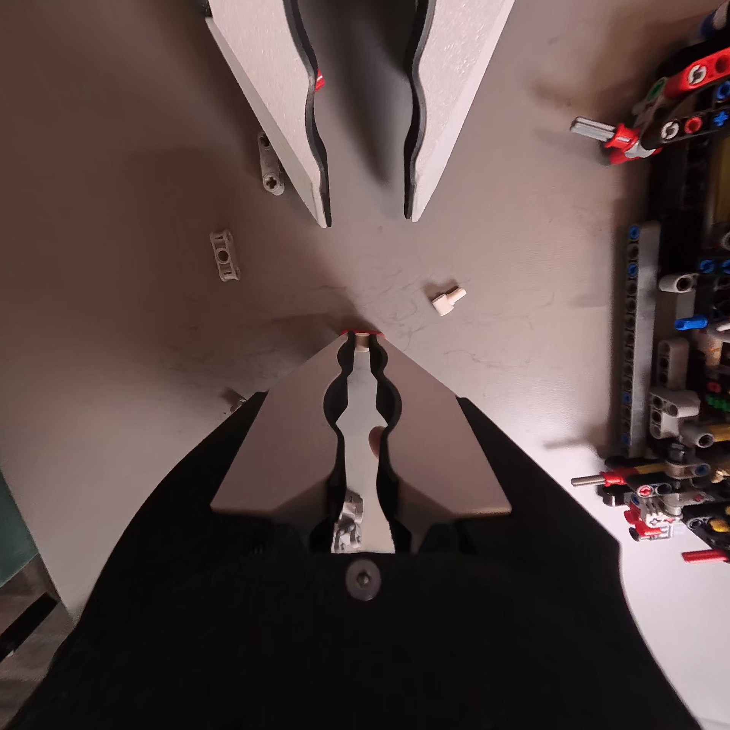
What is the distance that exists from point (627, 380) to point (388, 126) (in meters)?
0.167

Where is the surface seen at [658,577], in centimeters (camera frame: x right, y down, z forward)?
(19.2, 14.0, 20.1)

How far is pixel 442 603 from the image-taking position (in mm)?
47

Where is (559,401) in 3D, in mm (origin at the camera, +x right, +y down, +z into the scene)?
(106, 20, 167)

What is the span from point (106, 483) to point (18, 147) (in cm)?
18.8

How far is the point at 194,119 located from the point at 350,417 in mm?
160

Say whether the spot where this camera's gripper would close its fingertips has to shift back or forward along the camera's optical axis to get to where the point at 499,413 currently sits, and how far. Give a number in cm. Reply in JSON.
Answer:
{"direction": "forward", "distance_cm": 1.8}

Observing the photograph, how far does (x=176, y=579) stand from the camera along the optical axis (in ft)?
0.173

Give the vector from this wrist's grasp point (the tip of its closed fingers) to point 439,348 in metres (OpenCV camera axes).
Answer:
(0.039, 0.006, 0.009)

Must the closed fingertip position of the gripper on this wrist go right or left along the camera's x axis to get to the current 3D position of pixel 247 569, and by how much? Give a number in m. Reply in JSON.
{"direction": "left", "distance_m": 0.019}

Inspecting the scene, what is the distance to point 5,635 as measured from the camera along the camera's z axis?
1.563 feet

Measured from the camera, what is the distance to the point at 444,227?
0.471 feet

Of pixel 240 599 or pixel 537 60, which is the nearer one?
pixel 240 599

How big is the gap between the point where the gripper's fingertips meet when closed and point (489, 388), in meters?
0.075

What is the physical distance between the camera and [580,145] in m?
0.131

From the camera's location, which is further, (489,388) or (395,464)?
(489,388)

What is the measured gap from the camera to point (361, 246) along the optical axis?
5.83 inches

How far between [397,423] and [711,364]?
0.549ft

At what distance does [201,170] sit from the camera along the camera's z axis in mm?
141

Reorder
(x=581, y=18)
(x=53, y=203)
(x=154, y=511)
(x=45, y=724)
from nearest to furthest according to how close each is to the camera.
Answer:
(x=45, y=724), (x=154, y=511), (x=581, y=18), (x=53, y=203)

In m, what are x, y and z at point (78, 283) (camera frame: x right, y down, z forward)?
(-0.150, -0.043, 0.161)

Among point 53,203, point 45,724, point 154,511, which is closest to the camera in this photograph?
point 45,724

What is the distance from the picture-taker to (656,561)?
7.74 inches

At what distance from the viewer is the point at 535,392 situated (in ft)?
0.545

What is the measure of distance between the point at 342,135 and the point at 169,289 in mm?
113

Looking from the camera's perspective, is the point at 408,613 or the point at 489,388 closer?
the point at 408,613

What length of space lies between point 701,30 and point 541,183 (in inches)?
2.44
